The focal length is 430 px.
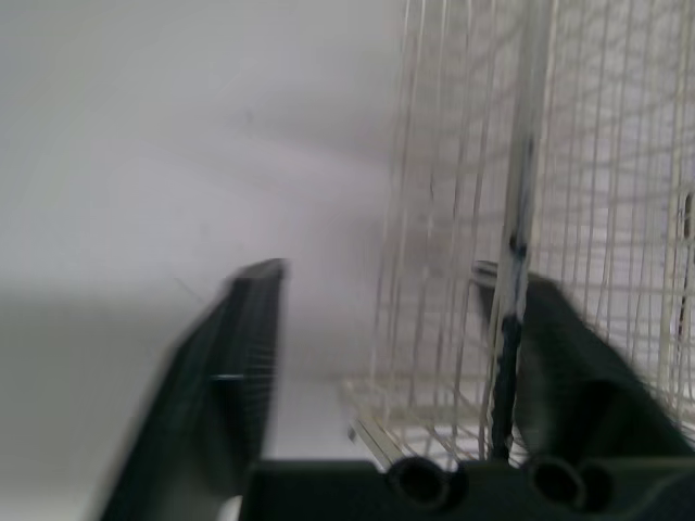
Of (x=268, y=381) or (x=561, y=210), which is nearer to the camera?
(x=268, y=381)

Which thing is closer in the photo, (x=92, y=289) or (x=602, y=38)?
(x=92, y=289)

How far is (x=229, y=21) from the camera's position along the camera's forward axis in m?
0.14

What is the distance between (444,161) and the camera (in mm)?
162

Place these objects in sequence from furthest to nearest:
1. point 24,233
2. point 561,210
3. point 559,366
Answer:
point 561,210, point 24,233, point 559,366

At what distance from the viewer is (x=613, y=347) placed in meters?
0.07

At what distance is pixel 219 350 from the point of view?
6.8 centimetres

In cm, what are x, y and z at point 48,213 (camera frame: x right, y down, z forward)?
(-9.2, -1.4, 12.9)

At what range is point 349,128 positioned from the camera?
0.15m

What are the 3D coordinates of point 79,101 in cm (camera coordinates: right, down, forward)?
(-8.4, -5.0, 13.2)

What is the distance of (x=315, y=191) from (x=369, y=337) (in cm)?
5.5

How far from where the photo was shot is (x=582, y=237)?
6.97 inches

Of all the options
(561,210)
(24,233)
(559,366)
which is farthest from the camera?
(561,210)

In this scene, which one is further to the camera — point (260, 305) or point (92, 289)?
point (92, 289)

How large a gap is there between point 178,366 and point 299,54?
0.12 m

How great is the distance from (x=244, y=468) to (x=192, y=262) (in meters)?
0.08

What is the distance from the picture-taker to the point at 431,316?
15.9 centimetres

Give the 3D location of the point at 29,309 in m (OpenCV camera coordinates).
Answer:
(-0.096, 0.015, 0.127)

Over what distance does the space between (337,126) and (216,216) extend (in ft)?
0.17

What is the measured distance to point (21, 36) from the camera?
5.05 inches

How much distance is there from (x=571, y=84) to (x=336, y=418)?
165 mm

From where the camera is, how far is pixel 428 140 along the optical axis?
16.2cm

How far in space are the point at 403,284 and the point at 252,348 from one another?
0.307ft
